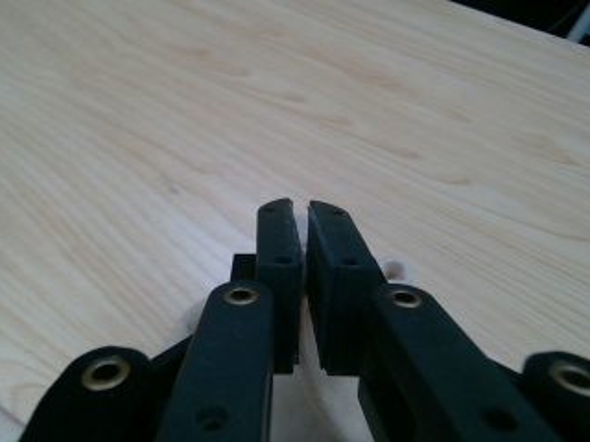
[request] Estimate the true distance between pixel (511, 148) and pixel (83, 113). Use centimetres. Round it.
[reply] 27 centimetres
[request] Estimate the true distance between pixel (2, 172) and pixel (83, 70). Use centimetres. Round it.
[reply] 11 centimetres
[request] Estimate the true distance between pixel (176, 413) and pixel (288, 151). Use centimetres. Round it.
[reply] 21 centimetres
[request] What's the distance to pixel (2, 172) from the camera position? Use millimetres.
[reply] 208 millimetres
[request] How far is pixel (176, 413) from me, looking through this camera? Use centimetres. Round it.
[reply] 5 centimetres
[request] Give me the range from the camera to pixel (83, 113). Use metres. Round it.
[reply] 0.25 metres
